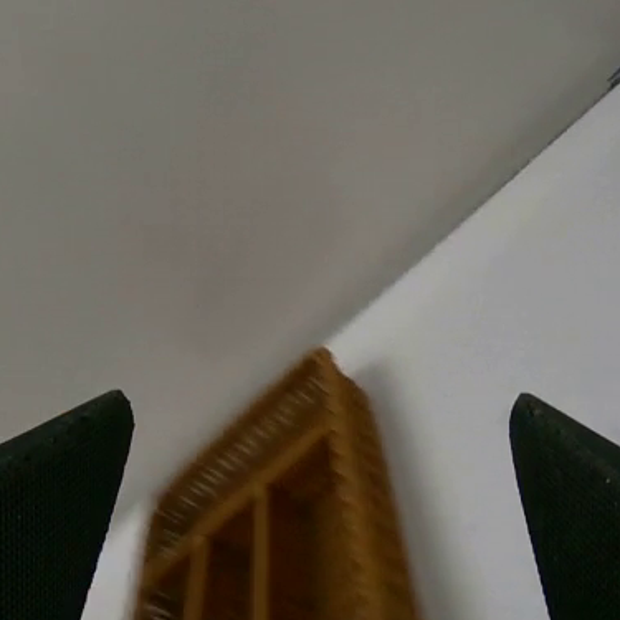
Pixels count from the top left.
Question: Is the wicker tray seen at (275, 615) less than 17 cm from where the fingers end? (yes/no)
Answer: No.

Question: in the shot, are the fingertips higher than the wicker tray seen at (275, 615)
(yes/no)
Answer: Yes.

